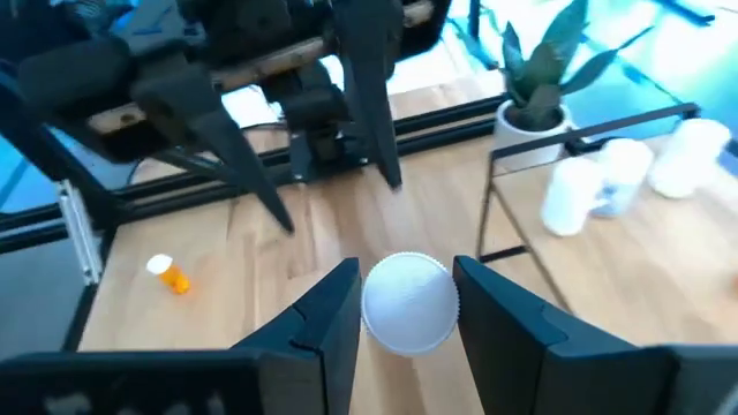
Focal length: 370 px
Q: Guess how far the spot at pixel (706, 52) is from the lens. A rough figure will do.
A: 2.08 metres.
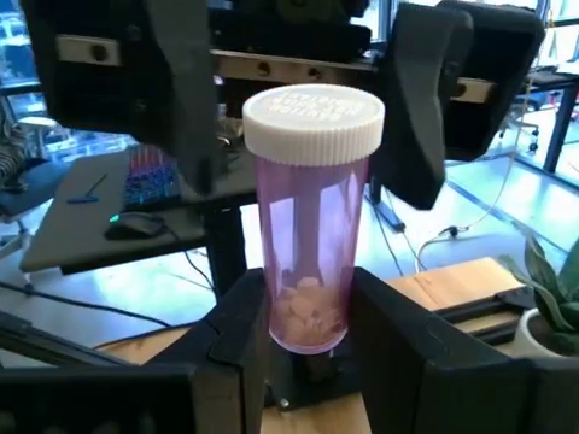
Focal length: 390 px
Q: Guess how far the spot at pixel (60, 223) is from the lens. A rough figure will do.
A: 0.82 metres.
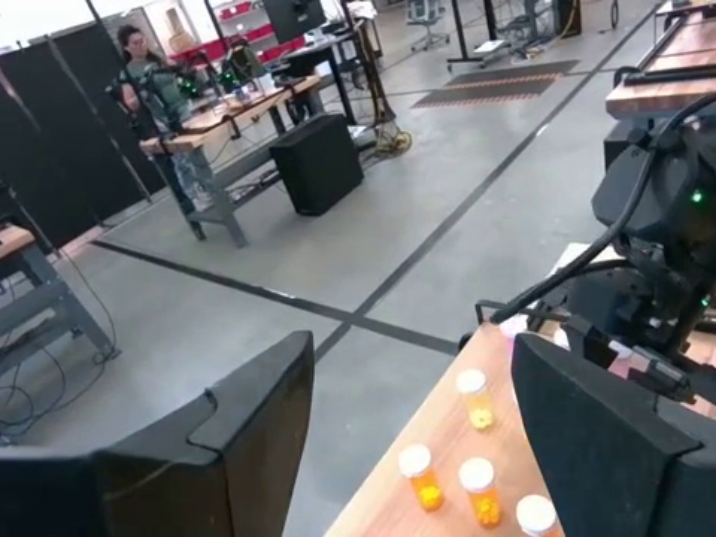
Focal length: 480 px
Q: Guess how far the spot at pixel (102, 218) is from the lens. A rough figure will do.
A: 5.01 metres.
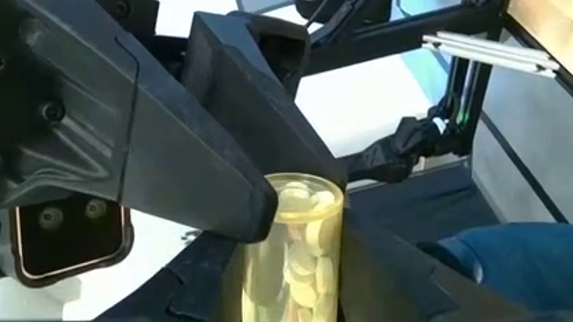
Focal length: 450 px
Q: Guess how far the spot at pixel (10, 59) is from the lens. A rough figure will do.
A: 0.10 metres.
